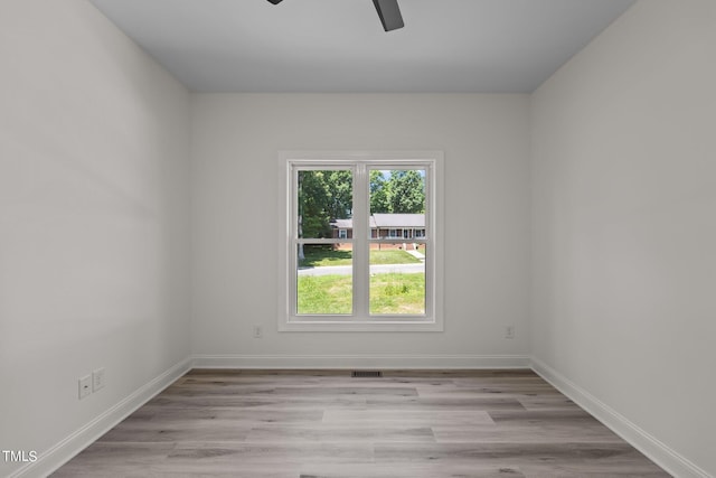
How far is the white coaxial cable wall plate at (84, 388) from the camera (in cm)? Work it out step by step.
Opposite edges: (84, 376), (85, 397)
True size ≈ 12.0 cm
Size in pixels = sqrt((85 - 84)^2 + (397 - 376)^2) = 21 px
Focal length ≈ 450 px
Depth = focal length * true size / size in pixels = 450 * 12.0 / 21 = 257.1 cm
